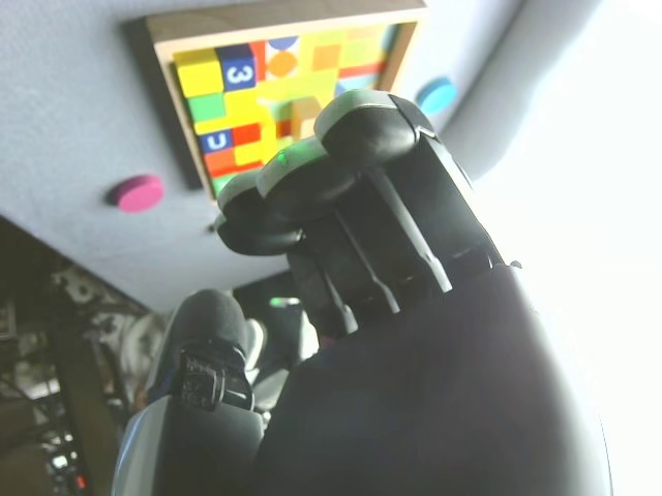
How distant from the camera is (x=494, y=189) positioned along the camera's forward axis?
24.65 inches

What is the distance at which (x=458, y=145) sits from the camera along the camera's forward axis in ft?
1.93

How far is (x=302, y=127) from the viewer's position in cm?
34.1

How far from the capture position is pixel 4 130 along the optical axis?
0.24m

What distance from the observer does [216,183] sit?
36.5 centimetres

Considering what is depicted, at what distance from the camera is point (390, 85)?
0.35 m
